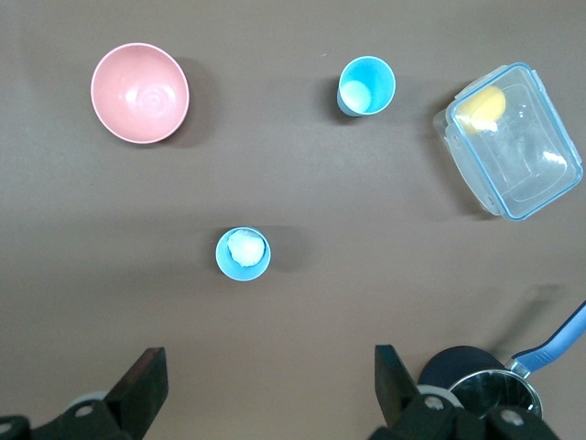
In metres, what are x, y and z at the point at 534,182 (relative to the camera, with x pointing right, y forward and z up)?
(0.358, 0.527, 0.058)

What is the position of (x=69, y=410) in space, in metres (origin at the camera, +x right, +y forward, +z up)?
(-0.065, 0.101, -0.054)

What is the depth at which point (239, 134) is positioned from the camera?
555 millimetres

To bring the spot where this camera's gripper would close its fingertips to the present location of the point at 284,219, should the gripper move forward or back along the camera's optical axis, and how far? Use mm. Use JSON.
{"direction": "forward", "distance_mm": 413}

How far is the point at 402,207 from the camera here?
1.910ft

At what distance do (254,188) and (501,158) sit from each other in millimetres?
374

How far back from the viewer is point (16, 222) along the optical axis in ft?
1.82

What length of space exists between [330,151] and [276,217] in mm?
135

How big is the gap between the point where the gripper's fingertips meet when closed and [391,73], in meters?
0.43

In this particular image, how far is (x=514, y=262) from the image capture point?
1.978 ft

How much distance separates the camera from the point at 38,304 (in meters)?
0.58

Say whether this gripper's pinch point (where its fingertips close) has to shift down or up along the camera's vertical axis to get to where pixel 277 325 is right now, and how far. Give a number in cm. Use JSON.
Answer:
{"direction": "down", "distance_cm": 11.7}

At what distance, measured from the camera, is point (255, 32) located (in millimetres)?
536

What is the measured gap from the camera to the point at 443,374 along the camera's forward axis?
1.871ft

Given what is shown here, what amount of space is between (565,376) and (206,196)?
2.323ft

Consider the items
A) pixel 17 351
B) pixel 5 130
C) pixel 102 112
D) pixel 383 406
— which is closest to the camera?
pixel 383 406

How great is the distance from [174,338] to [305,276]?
0.804 feet

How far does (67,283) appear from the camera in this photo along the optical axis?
1.883 feet

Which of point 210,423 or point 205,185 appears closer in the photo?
point 205,185

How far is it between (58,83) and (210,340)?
1.535 feet

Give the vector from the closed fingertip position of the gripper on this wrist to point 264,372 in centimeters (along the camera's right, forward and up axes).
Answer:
(-4.3, 44.7, -20.2)

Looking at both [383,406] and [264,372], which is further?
[264,372]

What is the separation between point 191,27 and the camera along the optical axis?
1.742ft

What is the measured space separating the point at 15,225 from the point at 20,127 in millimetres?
152

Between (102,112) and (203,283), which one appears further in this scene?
(203,283)

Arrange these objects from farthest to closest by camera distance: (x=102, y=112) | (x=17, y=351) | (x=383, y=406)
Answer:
(x=17, y=351) → (x=102, y=112) → (x=383, y=406)

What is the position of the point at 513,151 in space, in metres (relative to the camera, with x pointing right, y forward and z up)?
(0.322, 0.520, 0.103)
